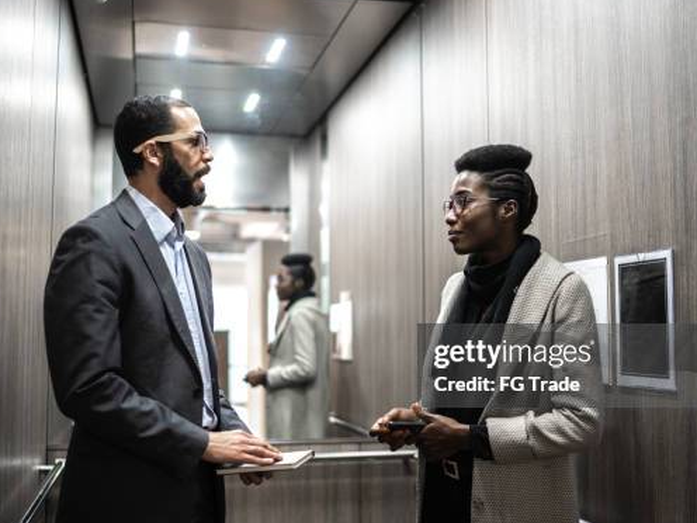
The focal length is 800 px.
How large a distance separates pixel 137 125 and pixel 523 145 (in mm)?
1249

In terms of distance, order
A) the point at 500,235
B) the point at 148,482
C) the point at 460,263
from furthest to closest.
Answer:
the point at 460,263 > the point at 500,235 > the point at 148,482

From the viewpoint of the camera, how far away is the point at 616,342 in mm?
2048

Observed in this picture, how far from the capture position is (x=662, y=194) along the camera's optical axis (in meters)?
1.92

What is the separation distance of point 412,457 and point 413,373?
0.36 m

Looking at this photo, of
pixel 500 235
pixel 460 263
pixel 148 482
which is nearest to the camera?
pixel 148 482

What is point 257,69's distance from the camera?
10.7 ft

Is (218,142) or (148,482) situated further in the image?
(218,142)

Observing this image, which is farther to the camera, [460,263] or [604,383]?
[460,263]

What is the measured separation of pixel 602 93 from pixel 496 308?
0.68m

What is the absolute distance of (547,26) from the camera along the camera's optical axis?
2501 mm

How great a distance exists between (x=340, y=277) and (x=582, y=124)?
150 cm

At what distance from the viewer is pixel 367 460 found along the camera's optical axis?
3.10m

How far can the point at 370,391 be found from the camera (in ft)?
11.5

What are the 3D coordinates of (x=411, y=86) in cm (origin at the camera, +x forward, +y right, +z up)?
(347, 27, 76)

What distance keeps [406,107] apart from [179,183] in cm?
171

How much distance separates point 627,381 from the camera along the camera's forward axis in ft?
6.53

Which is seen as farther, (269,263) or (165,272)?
(269,263)

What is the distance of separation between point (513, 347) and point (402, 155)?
1.69 metres

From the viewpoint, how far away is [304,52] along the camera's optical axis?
3.35 meters

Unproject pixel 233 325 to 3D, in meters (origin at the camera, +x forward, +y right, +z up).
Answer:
(3.01, -0.43, -0.24)

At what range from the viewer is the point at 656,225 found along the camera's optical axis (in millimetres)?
1938

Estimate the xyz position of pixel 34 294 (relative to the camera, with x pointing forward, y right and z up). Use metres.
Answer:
(2.60, -1.03, -0.11)
